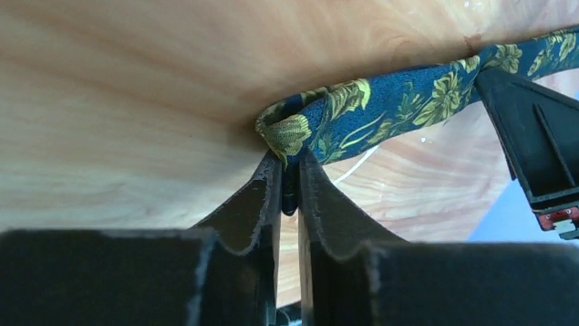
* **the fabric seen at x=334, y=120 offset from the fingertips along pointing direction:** 13 mm
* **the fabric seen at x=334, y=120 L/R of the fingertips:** right
